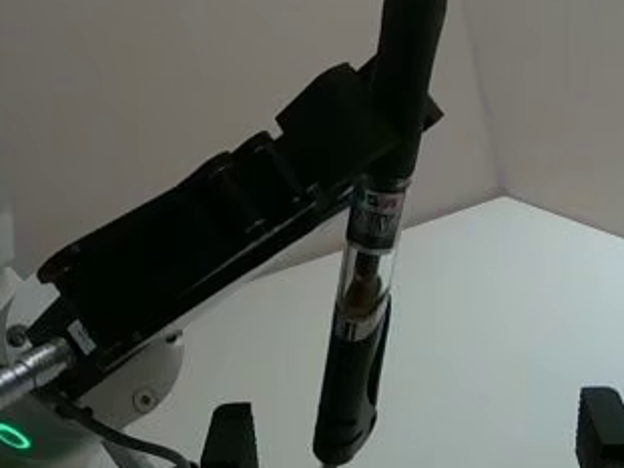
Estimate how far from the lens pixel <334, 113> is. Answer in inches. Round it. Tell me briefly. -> Pixel <334, 113> sits about 6 in away.
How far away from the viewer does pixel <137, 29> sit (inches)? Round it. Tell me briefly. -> 30 in from the camera.
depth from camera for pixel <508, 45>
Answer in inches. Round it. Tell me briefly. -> That's 31 in.
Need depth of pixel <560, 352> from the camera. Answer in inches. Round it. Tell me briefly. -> It's 22 in away.
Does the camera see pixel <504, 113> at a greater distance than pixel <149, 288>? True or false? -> True.
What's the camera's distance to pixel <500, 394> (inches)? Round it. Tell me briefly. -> Estimated at 21 in.
